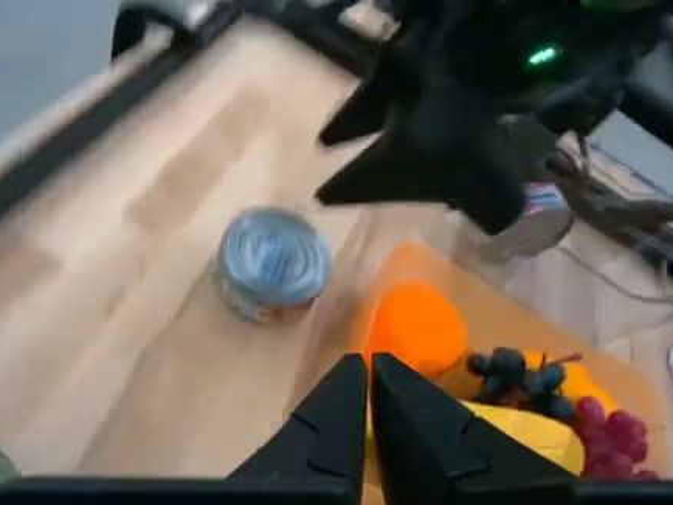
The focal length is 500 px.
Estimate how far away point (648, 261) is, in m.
0.629
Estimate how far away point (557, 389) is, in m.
0.370
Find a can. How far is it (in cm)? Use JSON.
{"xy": [273, 271], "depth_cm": 35.6}
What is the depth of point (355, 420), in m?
0.073
